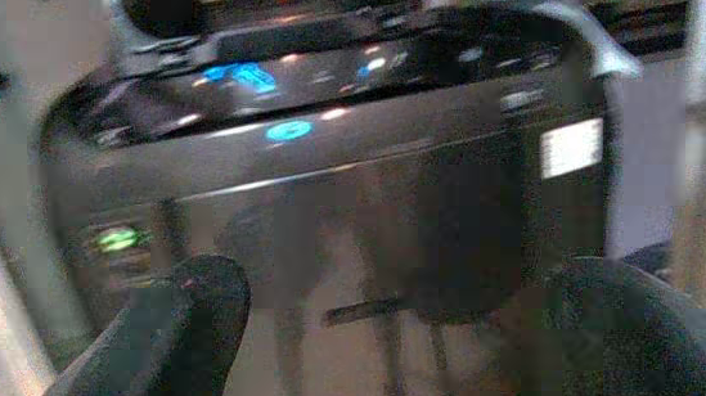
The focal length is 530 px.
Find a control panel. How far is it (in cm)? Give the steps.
Position in the image: (122, 244)
Endpoints: (76, 275), (172, 254)
Size in pixels = sqrt((172 - 76)**2 + (275 - 254)**2) = 98 px
Actual size ~ 8.9 cm
Depth = focal length * actual size / size in pixels = 530 * 8.9 / 98 = 48.1 cm
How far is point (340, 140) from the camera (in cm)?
47.6
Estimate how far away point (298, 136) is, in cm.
46.6
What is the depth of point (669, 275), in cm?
66.1
